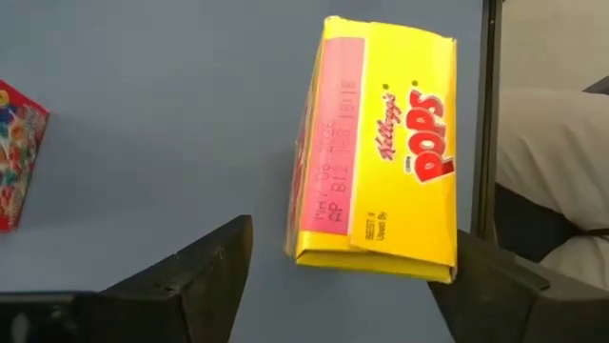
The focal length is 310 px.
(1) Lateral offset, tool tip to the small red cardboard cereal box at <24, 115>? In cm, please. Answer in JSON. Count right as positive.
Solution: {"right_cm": -16.6}
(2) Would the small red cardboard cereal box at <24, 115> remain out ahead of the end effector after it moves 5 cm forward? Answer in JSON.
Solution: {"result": true}
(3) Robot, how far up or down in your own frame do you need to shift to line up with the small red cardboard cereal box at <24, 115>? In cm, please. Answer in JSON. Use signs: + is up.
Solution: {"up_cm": 2.8}
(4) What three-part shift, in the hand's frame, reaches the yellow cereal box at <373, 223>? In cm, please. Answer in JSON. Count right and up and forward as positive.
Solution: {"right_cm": 0.6, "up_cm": 1.9, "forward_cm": -3.1}
